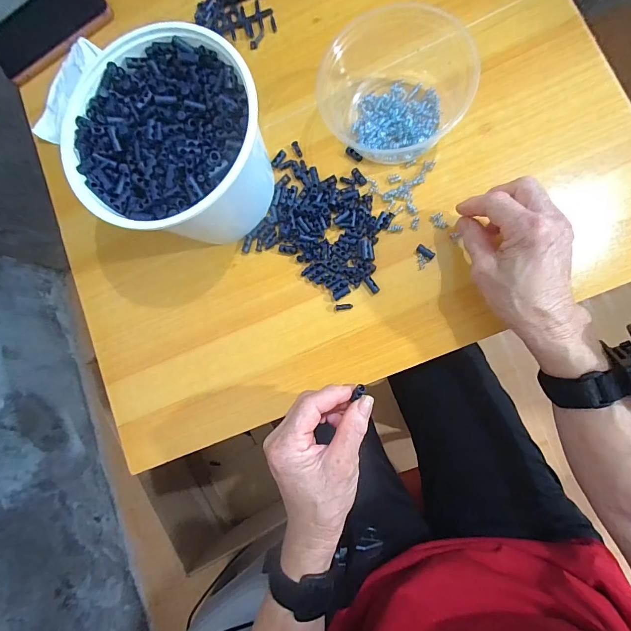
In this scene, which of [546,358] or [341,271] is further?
[341,271]

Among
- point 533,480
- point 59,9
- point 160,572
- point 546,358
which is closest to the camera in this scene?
point 546,358

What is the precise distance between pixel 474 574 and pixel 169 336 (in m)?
0.39

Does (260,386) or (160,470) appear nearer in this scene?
(260,386)

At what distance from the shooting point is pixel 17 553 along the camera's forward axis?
714 millimetres

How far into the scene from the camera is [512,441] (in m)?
0.36

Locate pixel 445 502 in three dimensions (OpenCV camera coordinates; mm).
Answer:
(153, 218, 402)

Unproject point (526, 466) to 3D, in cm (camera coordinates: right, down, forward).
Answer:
(21.9, 15.6, 35.5)

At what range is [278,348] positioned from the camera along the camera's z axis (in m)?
0.38

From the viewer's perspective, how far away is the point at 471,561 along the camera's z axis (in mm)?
335

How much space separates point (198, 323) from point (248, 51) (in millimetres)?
313

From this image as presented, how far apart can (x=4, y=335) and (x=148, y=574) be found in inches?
26.43

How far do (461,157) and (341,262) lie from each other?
156 millimetres

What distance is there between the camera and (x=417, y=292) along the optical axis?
35.2 cm

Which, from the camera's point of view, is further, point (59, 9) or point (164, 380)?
point (59, 9)

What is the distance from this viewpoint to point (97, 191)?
32.4 centimetres

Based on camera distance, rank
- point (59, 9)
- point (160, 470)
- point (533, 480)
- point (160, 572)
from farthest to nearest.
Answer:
1. point (160, 572)
2. point (160, 470)
3. point (59, 9)
4. point (533, 480)

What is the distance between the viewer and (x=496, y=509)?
0.36m

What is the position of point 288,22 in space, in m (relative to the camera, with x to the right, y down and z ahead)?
(-0.029, -0.326, 0.428)

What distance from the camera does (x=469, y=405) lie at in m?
0.36

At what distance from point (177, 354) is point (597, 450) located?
1.302 feet

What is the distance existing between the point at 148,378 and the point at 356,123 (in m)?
0.35

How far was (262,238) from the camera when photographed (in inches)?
15.43
